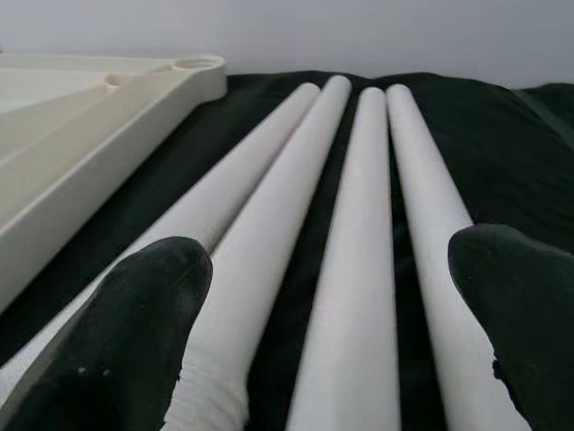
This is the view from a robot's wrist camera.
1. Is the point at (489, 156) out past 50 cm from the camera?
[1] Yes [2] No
2
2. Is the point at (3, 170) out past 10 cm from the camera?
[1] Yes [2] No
1
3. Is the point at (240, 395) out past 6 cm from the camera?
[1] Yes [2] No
1
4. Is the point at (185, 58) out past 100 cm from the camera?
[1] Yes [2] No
2
